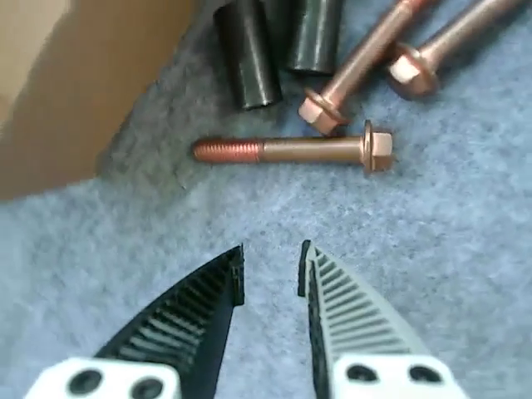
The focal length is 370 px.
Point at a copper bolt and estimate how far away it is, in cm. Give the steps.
Location: (287, 149)
Edge pixels: (193, 146), (391, 146)
Span in pixels = 391 - 193 = 198 px
Real span ≈ 8.1 cm
Depth = focal length × real span / span in pixels = 370 × 8.1 / 198 = 15.1 cm
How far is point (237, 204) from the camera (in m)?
0.169
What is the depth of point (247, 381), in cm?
19.0
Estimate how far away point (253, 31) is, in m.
0.137
